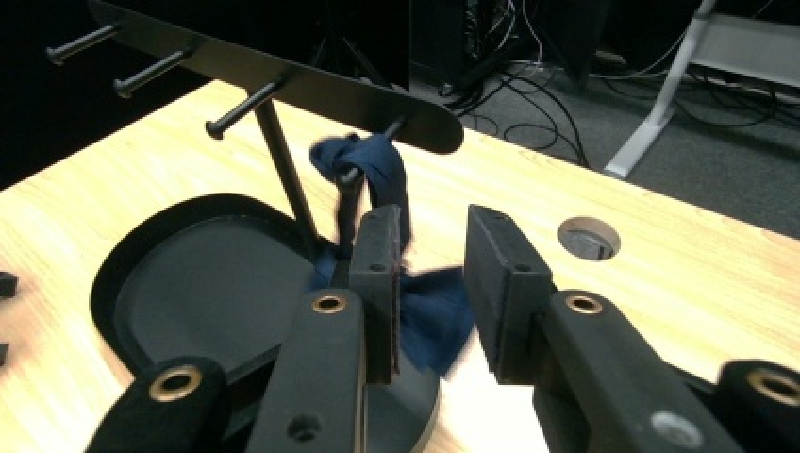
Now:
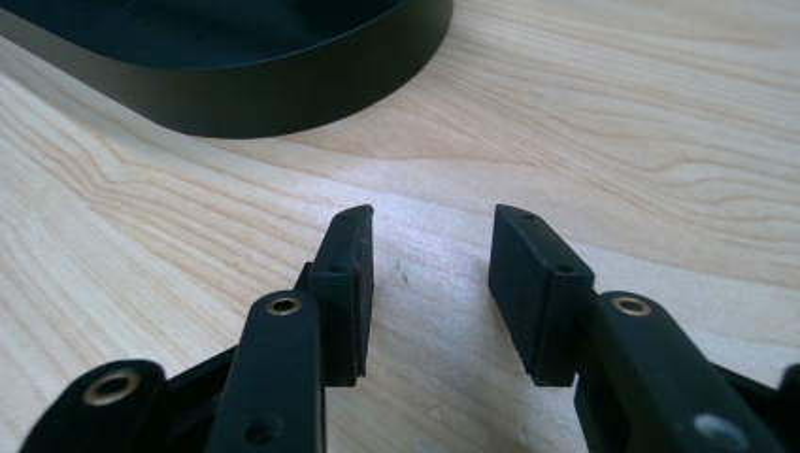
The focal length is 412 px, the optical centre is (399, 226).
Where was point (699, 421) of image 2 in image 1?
on the gripper
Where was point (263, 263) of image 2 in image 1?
out of view
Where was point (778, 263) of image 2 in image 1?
out of view
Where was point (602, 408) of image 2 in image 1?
on the gripper
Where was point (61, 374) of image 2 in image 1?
out of view
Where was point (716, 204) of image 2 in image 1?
out of view
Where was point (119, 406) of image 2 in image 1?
on the gripper
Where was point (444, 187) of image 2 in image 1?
out of view
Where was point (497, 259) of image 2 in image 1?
on the gripper
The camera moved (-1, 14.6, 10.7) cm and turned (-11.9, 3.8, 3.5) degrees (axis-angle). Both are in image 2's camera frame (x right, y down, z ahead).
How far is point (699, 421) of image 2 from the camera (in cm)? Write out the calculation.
Same point in image 1: it moves with the camera, so can't triangulate
Depth ≈ 4.6 cm
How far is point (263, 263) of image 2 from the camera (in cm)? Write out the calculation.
Same point in image 1: out of view, so can't triangulate
Depth ≈ 11.8 cm
